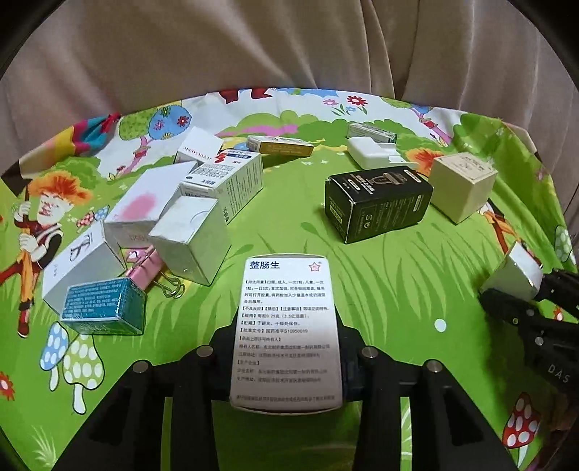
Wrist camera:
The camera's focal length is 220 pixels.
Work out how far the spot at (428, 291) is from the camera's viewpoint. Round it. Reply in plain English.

Looks like 13 cm.

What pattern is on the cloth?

The cloth is green with colourful cartoon-like mushrooms and flowers.

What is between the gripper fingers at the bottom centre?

A white box with printed text

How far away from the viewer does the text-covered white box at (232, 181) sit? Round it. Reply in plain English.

Close to 17 cm.

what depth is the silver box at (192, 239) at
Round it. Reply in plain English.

Roughly 12 cm.

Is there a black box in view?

Yes, there is.

